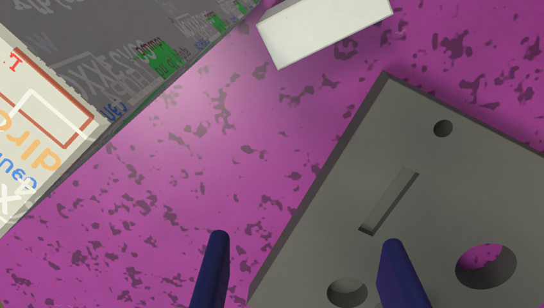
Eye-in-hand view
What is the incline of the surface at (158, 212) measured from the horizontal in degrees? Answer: 0
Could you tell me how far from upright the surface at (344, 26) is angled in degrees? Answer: 90
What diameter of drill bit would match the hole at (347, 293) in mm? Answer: 31
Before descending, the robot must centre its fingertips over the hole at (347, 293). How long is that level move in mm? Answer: 150
